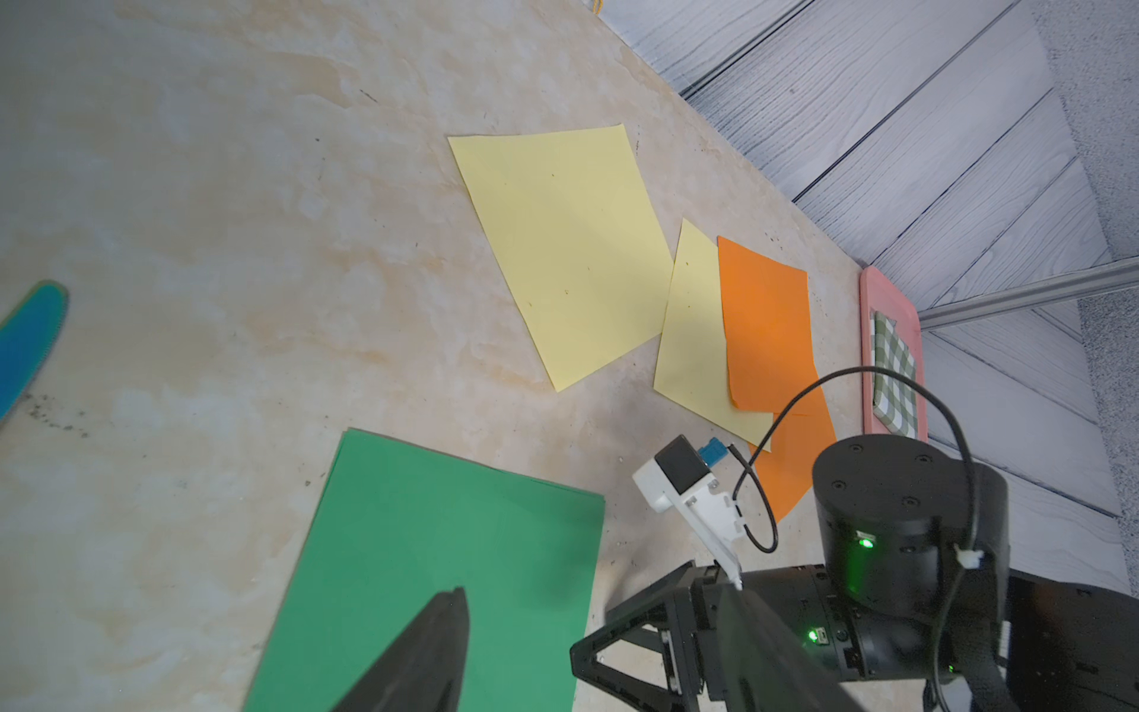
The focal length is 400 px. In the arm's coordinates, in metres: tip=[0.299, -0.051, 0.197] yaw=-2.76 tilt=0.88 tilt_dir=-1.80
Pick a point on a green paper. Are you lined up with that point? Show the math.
Green paper: at (425, 523)
Spot straight below the gripper: (412, 521)
Offset right in the image ≈ 0.008 m
Offset up in the image ≈ -0.001 m
Image right, in the arm's axes = (cos(yaw), sin(yaw)) = (cos(-2.76), sin(-2.76)) = (-0.928, -0.372)
Image up, in the arm's axes = (-sin(yaw), cos(yaw)) = (0.372, -0.928)
Move = offset right * image right + offset up * image up = 0.008 * (-0.928, -0.372) + (-0.001) * (0.372, -0.928) = (-0.008, -0.002) m
New position = tip + move = (0.299, -0.051) + (-0.008, -0.002) = (0.291, -0.053) m
Distance to move = sqrt((-0.008)^2 + (-0.002)^2) = 0.008 m
Lined up (within 0.02 m)? 0.008 < 0.02, so yes
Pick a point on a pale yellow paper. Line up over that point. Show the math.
Pale yellow paper: at (559, 199)
Spot straight below the gripper: (412, 521)
Offset right in the image ≈ 0.099 m
Offset up in the image ≈ 0.238 m
Image right, in the arm's axes = (cos(yaw), sin(yaw)) = (cos(-2.76), sin(-2.76)) = (-0.928, -0.372)
Image up, in the arm's axes = (-sin(yaw), cos(yaw)) = (0.372, -0.928)
Move = offset right * image right + offset up * image up = 0.099 * (-0.928, -0.372) + 0.238 * (0.372, -0.928) = (-0.003, -0.258) m
New position = tip + move = (0.299, -0.051) + (-0.003, -0.258) = (0.296, -0.309) m
Distance to move = sqrt((-0.003)^2 + (-0.258)^2) = 0.258 m
Lined up already (within 0.02 m)? 0.258 >= 0.02, so no
